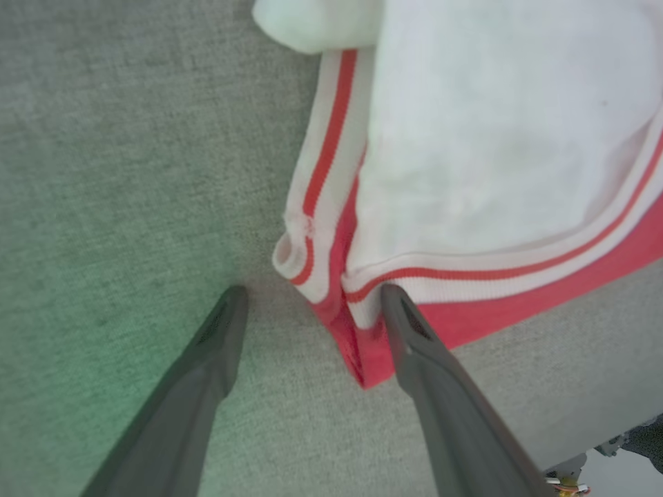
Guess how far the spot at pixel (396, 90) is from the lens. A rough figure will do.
0.08 m
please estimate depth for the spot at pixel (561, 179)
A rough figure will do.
0.10 m
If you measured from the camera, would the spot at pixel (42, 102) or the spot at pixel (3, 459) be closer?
the spot at pixel (42, 102)
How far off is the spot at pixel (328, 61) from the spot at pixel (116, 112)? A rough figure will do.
0.05 m
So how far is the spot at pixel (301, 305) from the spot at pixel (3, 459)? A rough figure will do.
0.09 m
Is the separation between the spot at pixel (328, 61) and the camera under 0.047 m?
no
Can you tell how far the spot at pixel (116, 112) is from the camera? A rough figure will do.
0.07 m
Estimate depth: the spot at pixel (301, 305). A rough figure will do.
0.10 m
